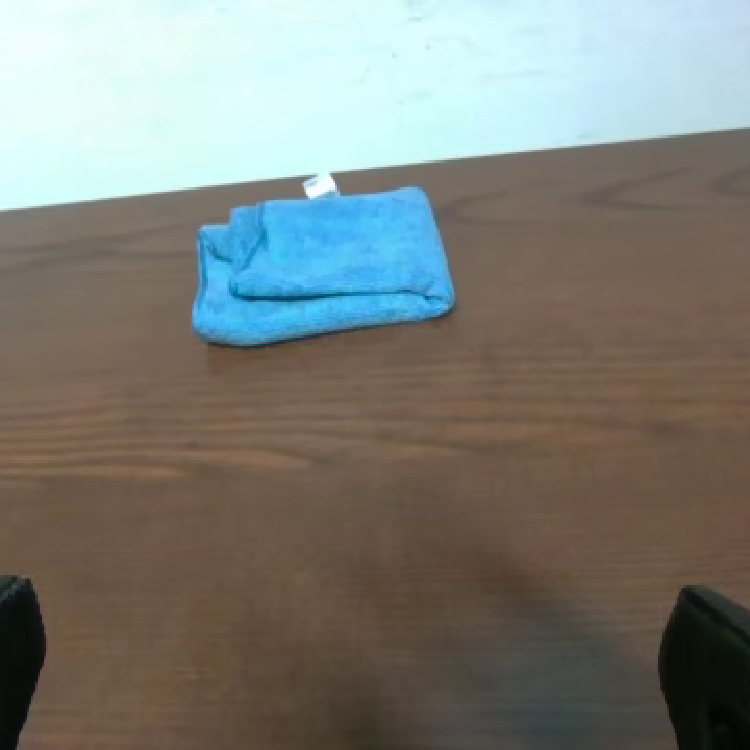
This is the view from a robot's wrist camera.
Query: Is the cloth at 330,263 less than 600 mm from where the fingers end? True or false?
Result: True.
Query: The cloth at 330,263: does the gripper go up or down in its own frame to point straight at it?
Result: It's down.
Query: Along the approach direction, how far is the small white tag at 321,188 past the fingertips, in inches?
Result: 17.0 in in the pointing direction.
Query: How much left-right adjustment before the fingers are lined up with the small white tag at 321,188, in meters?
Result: 0.019 m to the left or so.
